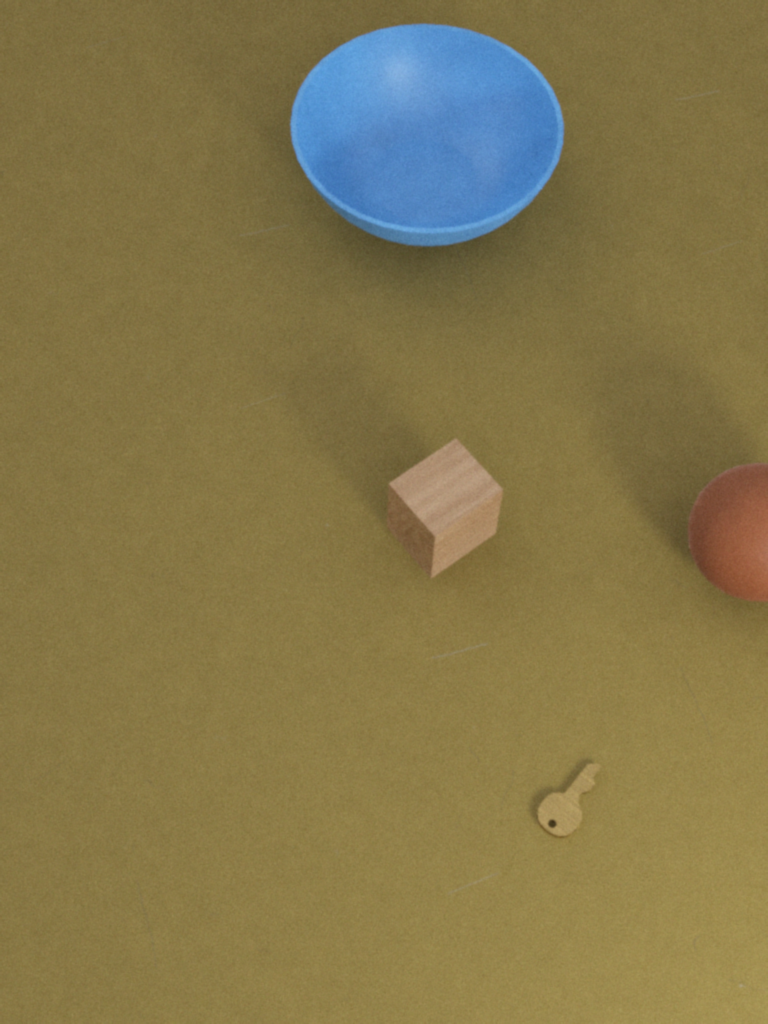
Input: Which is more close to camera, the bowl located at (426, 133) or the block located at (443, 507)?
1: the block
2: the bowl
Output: 1
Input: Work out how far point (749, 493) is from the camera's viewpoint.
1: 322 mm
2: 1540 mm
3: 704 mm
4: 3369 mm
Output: 3
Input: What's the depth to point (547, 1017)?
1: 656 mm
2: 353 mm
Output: 1
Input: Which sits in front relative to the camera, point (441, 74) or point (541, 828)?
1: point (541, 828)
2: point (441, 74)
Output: 1
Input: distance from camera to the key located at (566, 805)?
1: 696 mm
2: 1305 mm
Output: 1
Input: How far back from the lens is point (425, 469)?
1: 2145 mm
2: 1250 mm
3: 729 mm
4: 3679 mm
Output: 3
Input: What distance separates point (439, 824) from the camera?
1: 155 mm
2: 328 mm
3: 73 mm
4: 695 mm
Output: 4
